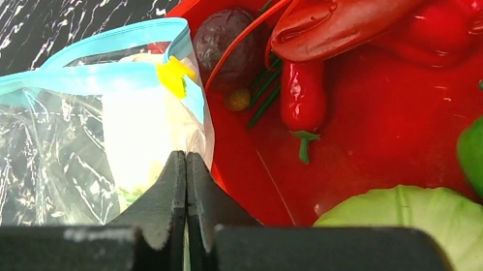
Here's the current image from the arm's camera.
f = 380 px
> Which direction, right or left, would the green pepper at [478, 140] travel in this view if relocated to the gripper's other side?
Left
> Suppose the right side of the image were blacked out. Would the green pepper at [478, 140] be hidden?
Yes
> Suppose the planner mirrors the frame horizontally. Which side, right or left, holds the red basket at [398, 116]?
Left
